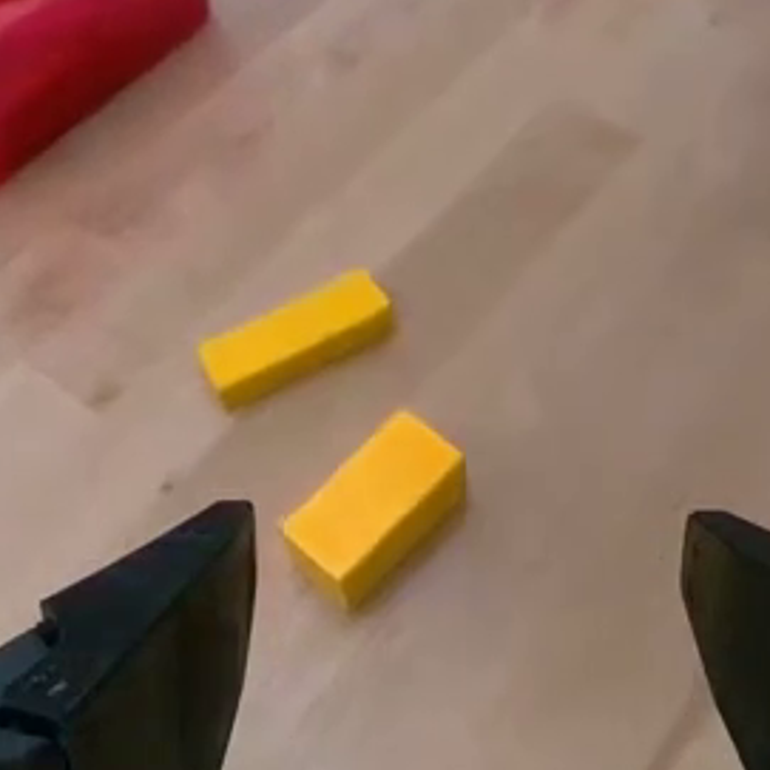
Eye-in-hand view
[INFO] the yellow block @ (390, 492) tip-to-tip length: 6.1 cm
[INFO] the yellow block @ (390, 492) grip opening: 3.7 cm
